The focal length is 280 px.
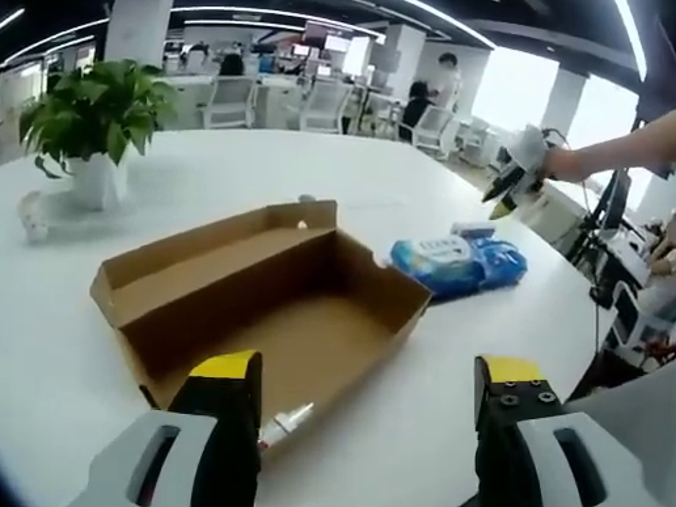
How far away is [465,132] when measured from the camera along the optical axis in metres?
4.196

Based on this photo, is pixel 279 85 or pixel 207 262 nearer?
pixel 207 262

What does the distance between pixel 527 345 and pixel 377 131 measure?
4028mm

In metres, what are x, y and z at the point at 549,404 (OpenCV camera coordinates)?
(0.066, 0.050, 0.060)

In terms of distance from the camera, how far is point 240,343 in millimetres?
294

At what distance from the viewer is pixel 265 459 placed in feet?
0.652

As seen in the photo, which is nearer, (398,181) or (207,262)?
(207,262)

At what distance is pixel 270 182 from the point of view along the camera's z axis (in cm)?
63.0

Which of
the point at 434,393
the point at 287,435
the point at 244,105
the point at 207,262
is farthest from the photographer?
the point at 244,105

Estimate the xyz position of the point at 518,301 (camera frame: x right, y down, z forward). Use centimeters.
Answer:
(34.0, 9.7, 44.5)

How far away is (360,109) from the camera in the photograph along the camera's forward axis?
12.435 feet

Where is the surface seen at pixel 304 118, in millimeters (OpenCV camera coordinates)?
(-335, -1265, 2398)

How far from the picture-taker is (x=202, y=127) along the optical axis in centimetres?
225.1

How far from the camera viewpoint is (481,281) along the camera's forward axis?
43.7cm

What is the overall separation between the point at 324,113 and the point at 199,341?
2704mm

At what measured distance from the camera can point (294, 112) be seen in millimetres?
2386

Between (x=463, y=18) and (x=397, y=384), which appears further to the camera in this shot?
(x=463, y=18)

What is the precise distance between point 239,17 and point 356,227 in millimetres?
6724

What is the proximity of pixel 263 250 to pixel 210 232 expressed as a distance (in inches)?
4.77

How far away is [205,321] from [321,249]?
0.172 meters

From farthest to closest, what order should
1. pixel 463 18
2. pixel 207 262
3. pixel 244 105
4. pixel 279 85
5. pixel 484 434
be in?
pixel 463 18
pixel 279 85
pixel 244 105
pixel 207 262
pixel 484 434

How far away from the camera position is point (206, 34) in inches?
164.36

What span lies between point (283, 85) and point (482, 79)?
14.569ft
